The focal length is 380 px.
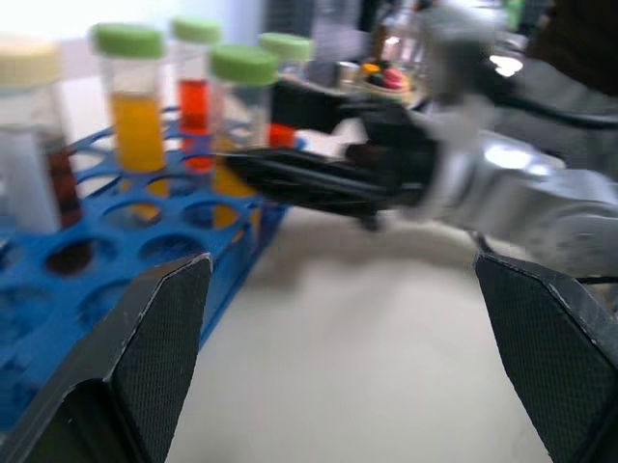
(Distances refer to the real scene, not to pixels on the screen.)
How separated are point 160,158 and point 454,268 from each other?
0.21 m

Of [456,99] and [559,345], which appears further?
[456,99]

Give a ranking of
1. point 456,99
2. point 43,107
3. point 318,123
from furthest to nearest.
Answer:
point 318,123
point 456,99
point 43,107

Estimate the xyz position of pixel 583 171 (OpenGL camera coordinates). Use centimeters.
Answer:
(16.9, 3.8, -23.4)

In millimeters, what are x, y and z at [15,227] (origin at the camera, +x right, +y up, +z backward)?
(-131, 2, -168)

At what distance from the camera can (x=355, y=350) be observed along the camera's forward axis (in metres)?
0.20

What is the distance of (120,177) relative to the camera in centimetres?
22.0

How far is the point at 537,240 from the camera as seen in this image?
9.16 inches

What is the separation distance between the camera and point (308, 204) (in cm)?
18.6

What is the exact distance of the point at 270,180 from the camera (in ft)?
0.58

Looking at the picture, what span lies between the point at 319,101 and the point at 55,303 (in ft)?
0.59

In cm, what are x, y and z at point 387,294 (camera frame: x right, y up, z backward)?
(4.8, -3.8, -23.6)

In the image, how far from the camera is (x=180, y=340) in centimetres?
7.8

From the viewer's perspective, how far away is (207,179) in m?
0.23

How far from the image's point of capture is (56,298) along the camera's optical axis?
0.14 m

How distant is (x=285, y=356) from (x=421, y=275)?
0.12m

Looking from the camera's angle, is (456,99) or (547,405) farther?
(456,99)

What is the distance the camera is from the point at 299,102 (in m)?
0.24

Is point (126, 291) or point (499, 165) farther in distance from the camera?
point (499, 165)

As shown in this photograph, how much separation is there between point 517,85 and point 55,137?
208 millimetres

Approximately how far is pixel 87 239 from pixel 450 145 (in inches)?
7.25

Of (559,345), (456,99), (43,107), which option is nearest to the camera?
(559,345)

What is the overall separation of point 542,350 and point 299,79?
0.23m
